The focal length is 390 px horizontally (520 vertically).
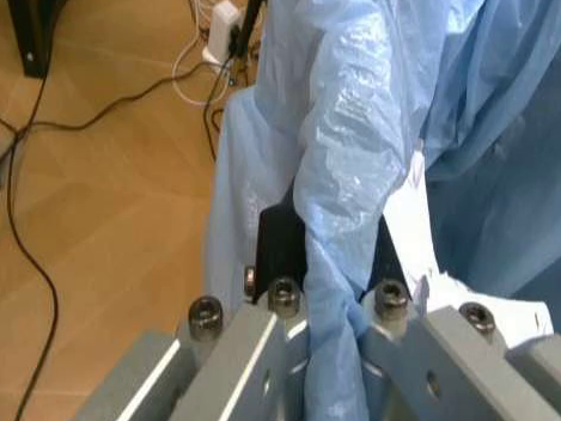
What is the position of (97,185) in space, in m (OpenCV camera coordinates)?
(-0.463, -0.047, 0.980)

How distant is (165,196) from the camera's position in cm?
101.9

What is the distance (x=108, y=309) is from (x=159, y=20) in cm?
79.8

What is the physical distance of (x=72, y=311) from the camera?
83.6 cm

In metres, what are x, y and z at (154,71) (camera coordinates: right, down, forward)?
(-0.393, -0.328, 1.207)

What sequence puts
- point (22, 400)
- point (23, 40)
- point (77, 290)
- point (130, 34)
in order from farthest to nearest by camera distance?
point (130, 34)
point (23, 40)
point (77, 290)
point (22, 400)

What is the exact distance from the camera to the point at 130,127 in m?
1.088

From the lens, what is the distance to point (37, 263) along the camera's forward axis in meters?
0.859

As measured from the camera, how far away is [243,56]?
121.0cm

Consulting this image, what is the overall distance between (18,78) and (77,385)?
68.5 cm

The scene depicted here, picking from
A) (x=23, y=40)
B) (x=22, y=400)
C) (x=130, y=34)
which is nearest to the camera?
(x=22, y=400)

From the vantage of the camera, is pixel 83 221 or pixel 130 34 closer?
pixel 83 221

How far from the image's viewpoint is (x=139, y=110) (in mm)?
1121

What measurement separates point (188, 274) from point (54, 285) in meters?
0.288

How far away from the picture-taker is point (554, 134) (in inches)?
6.63

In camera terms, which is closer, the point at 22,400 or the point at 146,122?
the point at 22,400

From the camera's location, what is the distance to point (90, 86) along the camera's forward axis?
111.2 centimetres

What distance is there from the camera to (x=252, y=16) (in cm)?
108.9

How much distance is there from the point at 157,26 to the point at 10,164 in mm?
578

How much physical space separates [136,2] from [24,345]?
0.921m

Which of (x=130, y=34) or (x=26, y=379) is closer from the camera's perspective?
(x=26, y=379)

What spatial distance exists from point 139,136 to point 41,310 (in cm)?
42.3

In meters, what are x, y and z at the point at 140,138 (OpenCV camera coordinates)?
(-0.390, -0.152, 1.080)
